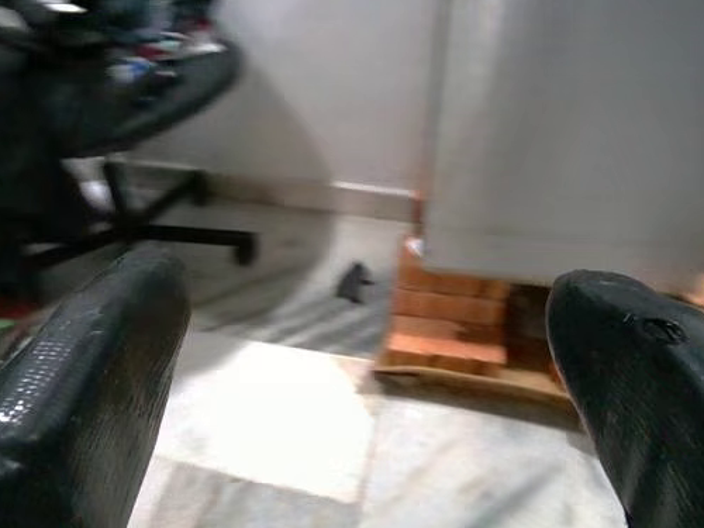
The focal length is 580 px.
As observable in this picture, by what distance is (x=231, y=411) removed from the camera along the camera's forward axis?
99.2cm

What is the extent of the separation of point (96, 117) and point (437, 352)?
0.686m

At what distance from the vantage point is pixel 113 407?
0.066 m

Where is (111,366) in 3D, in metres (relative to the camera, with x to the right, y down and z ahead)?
(-0.028, 0.012, 0.066)

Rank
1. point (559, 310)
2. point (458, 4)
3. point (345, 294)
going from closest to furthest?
point (559, 310) → point (458, 4) → point (345, 294)

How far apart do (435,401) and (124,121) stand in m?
0.701

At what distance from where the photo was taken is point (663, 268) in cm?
89.4

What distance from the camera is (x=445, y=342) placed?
103.0 centimetres

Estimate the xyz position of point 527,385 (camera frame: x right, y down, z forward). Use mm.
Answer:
(288, 199, 951)

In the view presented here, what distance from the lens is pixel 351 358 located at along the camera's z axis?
1.084m

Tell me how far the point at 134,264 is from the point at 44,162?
0.946m

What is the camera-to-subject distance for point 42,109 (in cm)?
86.2

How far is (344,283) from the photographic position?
126.6 centimetres

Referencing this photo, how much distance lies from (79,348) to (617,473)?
0.073m

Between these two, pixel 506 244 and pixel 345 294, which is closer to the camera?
pixel 506 244

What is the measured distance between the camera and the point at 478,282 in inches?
39.67

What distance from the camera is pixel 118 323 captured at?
2.72 inches

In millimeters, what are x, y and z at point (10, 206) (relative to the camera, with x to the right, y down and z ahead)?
(-557, -94, 911)

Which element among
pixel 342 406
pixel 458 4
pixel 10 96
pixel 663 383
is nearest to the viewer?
pixel 663 383

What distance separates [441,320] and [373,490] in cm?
33.6

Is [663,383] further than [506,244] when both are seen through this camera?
No

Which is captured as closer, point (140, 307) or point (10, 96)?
point (140, 307)

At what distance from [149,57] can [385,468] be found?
2.644 feet
